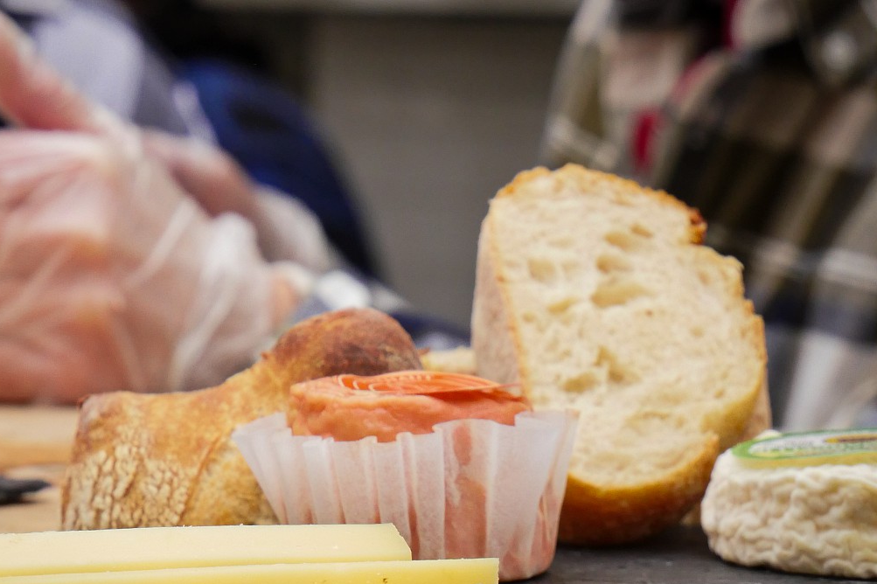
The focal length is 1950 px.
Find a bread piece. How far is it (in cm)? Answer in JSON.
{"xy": [616, 342], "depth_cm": 40.9}
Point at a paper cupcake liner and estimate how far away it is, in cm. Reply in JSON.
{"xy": [428, 484], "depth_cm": 34.5}
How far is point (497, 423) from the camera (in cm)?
34.5
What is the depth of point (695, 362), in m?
0.407
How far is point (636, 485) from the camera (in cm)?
38.3
